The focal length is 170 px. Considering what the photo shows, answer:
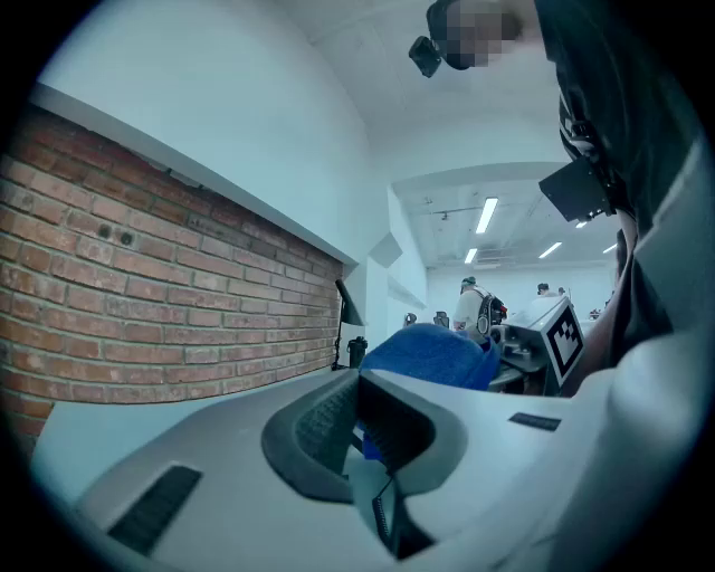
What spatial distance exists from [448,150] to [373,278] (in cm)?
132.0

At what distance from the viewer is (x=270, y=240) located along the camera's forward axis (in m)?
0.655

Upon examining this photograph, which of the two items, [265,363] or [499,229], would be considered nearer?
[265,363]

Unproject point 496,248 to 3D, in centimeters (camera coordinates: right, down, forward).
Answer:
(467.1, -125.1, 475.3)

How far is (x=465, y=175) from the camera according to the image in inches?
45.92

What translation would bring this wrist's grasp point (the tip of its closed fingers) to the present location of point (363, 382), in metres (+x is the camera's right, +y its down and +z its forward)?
(-0.005, 0.008, -0.013)

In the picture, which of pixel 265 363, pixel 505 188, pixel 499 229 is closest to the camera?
pixel 265 363

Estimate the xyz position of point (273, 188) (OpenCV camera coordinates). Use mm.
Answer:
(-304, -345, 514)

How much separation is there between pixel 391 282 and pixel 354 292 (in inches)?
40.87

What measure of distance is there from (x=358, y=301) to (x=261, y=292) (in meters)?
0.590

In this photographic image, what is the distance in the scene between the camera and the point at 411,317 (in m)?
2.910

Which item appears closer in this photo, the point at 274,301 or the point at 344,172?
the point at 274,301

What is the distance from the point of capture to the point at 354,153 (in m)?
1.108

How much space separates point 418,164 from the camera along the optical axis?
3.970ft

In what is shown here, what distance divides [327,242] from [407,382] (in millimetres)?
784

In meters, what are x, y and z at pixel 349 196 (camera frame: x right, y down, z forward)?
(-0.062, -0.566, 0.996)

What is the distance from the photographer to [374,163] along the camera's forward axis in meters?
1.360

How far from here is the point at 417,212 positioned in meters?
3.447

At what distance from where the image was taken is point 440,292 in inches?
207.06

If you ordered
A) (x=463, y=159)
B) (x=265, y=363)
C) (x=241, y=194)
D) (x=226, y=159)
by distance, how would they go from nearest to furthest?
(x=226, y=159), (x=241, y=194), (x=265, y=363), (x=463, y=159)

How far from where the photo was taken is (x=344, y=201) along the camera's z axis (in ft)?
3.091

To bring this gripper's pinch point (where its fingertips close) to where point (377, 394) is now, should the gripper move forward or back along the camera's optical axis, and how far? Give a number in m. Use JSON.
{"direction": "back", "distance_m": 0.023}

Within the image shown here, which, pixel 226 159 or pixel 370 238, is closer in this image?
pixel 226 159

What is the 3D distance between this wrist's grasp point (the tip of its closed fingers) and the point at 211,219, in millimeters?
652

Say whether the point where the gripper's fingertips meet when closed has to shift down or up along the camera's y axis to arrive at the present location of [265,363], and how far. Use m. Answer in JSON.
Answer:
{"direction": "down", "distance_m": 0.263}

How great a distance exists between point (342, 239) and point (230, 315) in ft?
2.137

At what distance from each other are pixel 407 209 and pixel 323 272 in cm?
311.6
